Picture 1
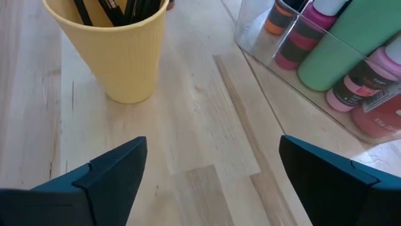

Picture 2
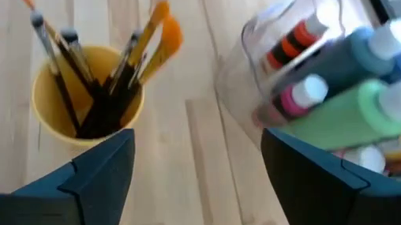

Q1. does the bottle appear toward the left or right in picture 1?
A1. right

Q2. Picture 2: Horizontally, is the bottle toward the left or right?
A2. right

